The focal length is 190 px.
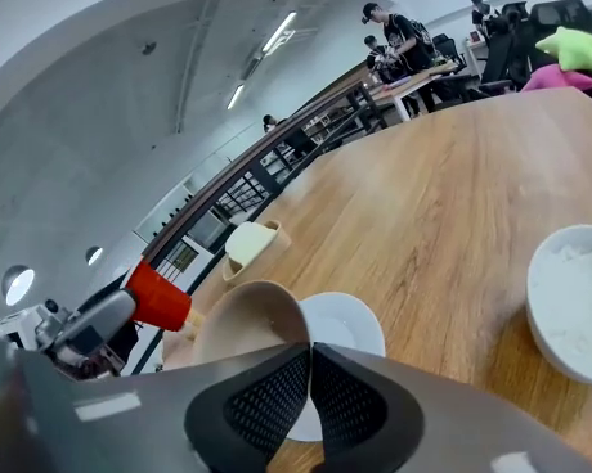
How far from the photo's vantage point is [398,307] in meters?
0.167

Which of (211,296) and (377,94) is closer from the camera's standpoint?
(211,296)

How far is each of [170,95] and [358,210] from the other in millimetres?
5772

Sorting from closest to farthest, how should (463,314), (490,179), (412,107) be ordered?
(463,314) → (490,179) → (412,107)

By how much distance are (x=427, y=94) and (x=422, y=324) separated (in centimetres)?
301.9

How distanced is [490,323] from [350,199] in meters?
0.329

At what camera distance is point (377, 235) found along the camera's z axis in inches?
10.31

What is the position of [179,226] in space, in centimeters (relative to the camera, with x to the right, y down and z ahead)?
(-45.5, -4.3, 71.6)

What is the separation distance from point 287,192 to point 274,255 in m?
0.466

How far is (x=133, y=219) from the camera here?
5144mm

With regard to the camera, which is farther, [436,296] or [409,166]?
[409,166]

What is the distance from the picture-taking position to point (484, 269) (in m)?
0.130

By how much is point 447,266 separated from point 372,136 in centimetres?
64.6

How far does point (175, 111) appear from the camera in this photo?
4.584 m

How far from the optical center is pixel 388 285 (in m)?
0.193

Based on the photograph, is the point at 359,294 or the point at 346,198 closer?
the point at 359,294

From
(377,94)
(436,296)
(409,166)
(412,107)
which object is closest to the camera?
(436,296)

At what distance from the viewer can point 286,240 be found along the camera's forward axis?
1.351 ft

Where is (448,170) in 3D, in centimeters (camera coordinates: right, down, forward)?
(24.3, -11.3, 25.7)

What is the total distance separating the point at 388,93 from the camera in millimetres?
1532

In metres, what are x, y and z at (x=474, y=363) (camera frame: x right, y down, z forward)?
(0.127, 0.090, 0.090)

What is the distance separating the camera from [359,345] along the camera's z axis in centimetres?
16.0

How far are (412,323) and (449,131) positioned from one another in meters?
0.445
